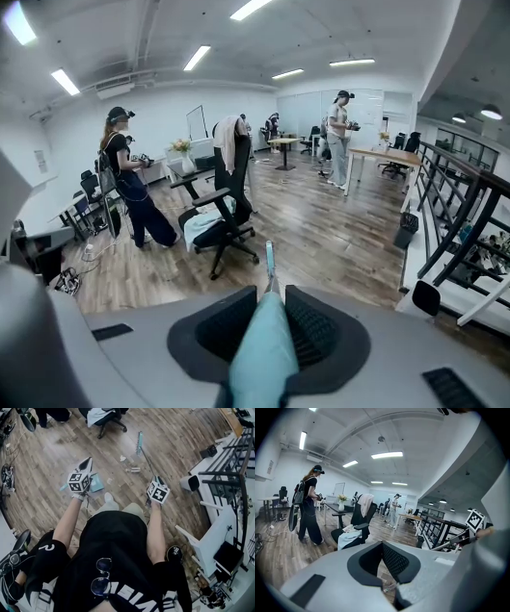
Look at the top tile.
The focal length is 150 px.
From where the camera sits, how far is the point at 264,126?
560.1 centimetres

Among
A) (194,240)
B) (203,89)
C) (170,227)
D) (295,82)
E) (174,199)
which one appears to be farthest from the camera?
(295,82)

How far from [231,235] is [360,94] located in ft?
17.364

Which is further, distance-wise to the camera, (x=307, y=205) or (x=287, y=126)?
(x=287, y=126)

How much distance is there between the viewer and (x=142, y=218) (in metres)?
1.330

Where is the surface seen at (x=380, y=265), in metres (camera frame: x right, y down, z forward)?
(1.106, 0.537, 0.952)

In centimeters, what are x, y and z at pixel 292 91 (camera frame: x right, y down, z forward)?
(132.5, -435.0, 476.6)

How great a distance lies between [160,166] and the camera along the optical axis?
13.431ft

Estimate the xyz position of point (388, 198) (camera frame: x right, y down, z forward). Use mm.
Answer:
(2234, -145, 1866)

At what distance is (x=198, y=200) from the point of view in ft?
2.643

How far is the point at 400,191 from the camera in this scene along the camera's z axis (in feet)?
6.572

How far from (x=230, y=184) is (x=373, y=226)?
166.3cm

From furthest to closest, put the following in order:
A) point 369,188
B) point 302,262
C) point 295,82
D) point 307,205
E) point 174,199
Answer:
point 295,82
point 174,199
point 369,188
point 307,205
point 302,262

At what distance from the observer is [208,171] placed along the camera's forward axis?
54.37 inches

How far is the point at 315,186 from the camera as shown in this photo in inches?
97.39

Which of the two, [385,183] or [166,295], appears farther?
[385,183]

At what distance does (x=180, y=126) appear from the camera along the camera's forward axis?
156.80 inches

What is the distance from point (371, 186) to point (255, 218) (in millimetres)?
2297

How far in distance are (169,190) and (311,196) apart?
319.4cm

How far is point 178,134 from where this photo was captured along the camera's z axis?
13.225 feet

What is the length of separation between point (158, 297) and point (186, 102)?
4.944 meters

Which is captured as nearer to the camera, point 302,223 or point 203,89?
point 302,223

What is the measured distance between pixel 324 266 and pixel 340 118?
7.078ft
